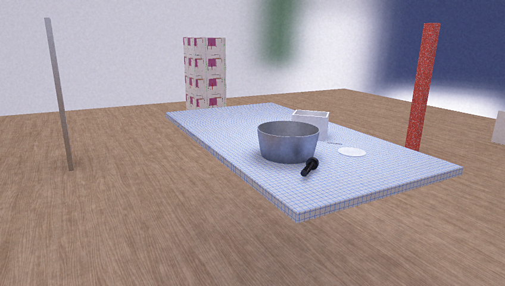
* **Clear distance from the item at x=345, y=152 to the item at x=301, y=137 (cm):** 9.4 cm
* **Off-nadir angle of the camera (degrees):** 72°
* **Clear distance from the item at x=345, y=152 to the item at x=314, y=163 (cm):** 17.1 cm
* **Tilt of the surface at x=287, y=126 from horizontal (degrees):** 82°
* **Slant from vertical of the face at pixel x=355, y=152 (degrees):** 90°
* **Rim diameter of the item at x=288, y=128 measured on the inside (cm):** 20.5 cm
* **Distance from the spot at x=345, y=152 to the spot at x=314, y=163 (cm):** 21.4 cm
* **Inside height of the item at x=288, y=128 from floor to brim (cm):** 9.0 cm
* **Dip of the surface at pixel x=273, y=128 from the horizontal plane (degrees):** 82°
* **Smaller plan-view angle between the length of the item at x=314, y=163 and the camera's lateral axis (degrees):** 65°
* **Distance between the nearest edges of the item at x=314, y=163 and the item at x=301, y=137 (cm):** 3.3 cm
